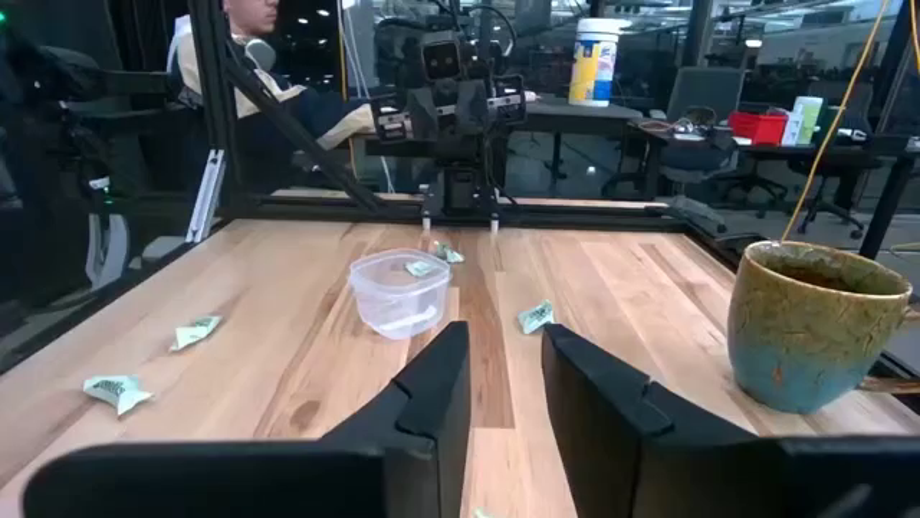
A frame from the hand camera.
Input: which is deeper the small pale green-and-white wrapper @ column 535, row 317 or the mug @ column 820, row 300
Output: small pale green-and-white wrapper
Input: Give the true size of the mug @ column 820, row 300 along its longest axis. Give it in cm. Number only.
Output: 13.2
